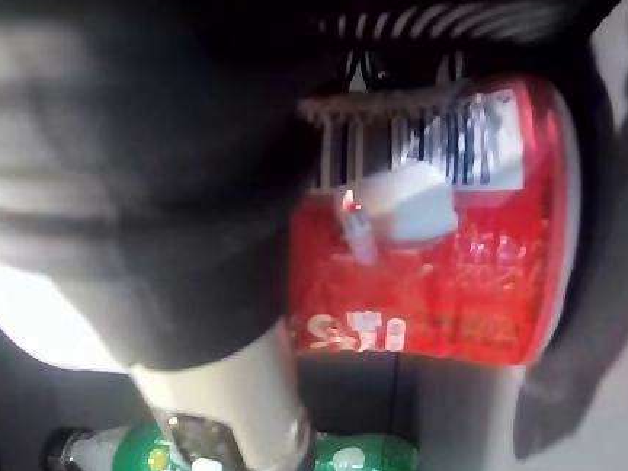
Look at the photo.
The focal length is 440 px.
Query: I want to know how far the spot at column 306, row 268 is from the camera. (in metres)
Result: The distance between the lens and the spot at column 306, row 268 is 0.087 metres.
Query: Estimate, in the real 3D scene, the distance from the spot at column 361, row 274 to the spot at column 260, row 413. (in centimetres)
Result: A string stretched from the spot at column 361, row 274 to the spot at column 260, row 413 would measure 3.2 centimetres.
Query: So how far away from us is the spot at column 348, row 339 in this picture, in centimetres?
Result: Along the camera's viewing axis, the spot at column 348, row 339 is 9.0 centimetres out.
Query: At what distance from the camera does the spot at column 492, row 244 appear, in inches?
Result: The depth of the spot at column 492, row 244 is 3.2 inches.
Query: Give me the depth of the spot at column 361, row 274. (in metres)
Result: The spot at column 361, row 274 is at a depth of 0.087 metres.
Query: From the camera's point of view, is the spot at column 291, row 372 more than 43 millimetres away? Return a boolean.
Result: True
